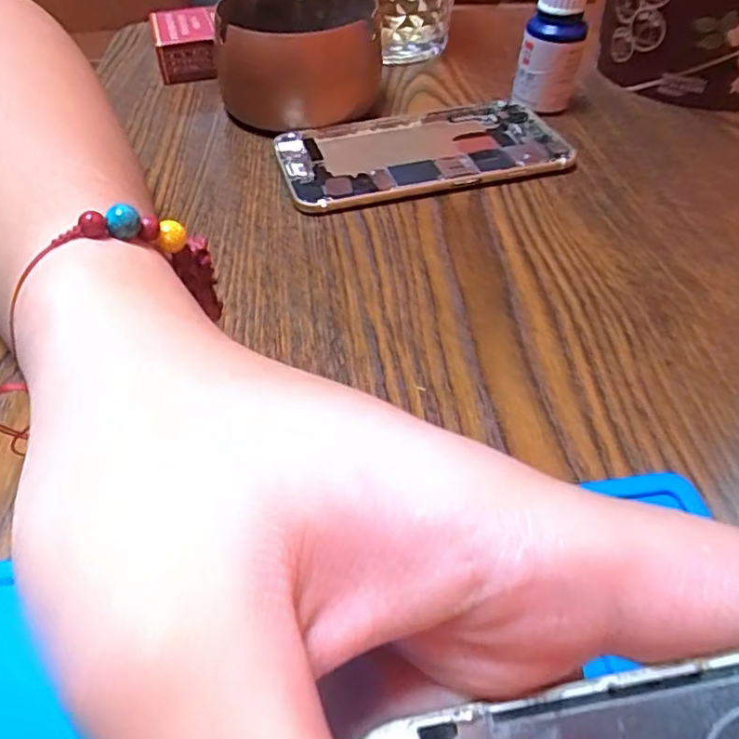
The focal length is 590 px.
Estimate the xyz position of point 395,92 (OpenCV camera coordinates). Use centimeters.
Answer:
(1.5, -16.1, 33.6)

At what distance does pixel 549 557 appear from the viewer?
0.253ft

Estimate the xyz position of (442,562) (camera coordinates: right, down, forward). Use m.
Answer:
(0.009, 0.024, 0.078)

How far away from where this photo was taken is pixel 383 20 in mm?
347

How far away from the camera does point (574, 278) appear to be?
0.754 feet

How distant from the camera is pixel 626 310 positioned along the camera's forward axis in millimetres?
221

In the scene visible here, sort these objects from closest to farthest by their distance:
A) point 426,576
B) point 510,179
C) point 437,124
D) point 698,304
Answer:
point 426,576, point 698,304, point 510,179, point 437,124

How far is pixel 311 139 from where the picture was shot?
11.37 inches

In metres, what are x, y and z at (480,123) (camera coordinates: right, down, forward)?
(0.058, -0.129, 0.306)

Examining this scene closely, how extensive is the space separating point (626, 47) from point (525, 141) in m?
0.101

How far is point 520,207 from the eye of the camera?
25.8 centimetres

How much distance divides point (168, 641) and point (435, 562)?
3.4cm

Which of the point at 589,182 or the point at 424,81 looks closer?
the point at 589,182

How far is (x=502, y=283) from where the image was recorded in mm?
228

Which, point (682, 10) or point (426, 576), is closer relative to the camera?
point (426, 576)

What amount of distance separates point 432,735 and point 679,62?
1.128 ft

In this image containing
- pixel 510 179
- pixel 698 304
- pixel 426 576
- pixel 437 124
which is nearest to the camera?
pixel 426 576

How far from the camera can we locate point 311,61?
293 mm

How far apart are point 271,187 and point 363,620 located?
22.5cm

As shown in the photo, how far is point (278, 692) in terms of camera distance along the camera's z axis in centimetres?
7.3

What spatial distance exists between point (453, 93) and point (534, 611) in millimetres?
328

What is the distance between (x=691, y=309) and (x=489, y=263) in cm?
7.3

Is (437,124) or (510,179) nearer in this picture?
(510,179)
